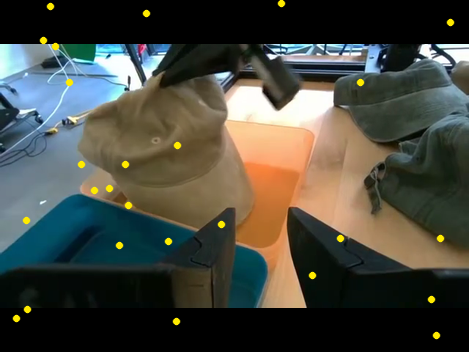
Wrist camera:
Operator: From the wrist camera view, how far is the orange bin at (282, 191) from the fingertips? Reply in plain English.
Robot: The Euclidean distance from the gripper fingertips to the orange bin at (282, 191) is 22.9 cm.
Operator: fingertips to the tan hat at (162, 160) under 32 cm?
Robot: yes
